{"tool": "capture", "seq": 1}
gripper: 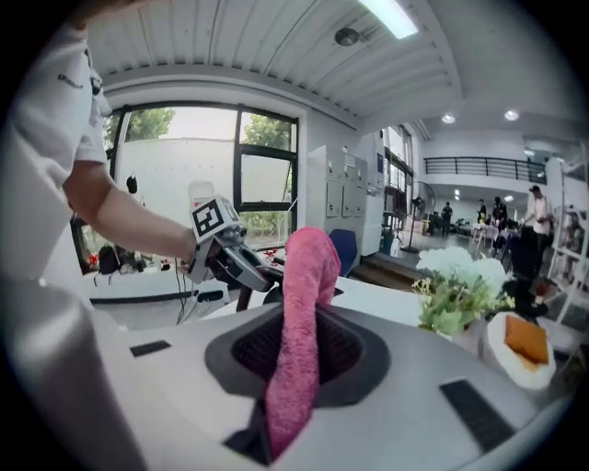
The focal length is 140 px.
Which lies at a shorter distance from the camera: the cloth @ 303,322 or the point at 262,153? cloth @ 303,322
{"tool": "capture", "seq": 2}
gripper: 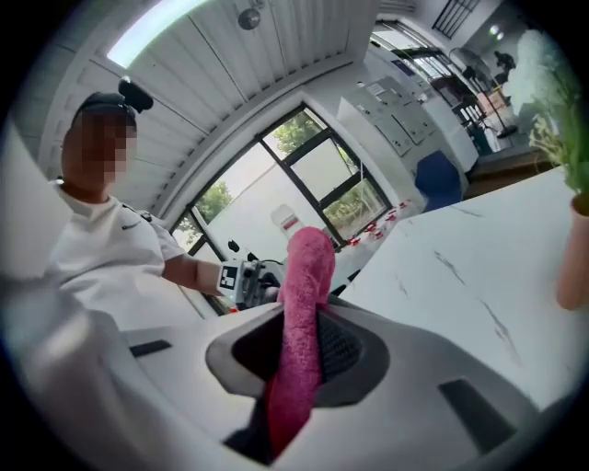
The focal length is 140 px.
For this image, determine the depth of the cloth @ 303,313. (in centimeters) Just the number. 8
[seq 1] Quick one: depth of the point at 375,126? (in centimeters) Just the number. 207
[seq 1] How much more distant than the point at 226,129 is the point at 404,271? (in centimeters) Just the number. 24
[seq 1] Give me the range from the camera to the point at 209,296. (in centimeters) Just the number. 121
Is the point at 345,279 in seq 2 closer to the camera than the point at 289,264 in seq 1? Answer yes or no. No.
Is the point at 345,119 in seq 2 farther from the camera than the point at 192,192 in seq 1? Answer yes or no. Yes.
